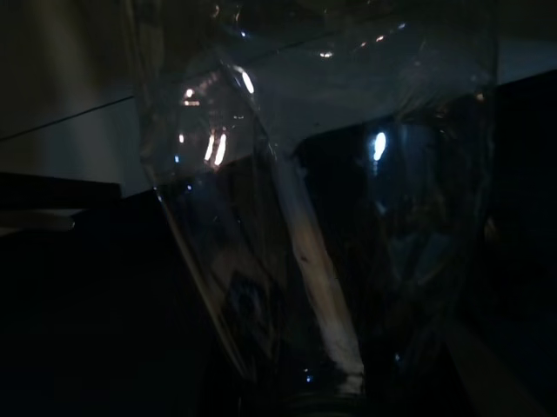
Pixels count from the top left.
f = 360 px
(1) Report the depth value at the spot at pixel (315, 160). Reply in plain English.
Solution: 191 millimeters from the camera.
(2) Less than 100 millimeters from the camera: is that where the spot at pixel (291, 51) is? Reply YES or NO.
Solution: NO.
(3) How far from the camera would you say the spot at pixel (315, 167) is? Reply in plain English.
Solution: It's about 190 millimeters away.
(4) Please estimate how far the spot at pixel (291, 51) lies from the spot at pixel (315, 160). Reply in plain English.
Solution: Looks like 59 millimeters.
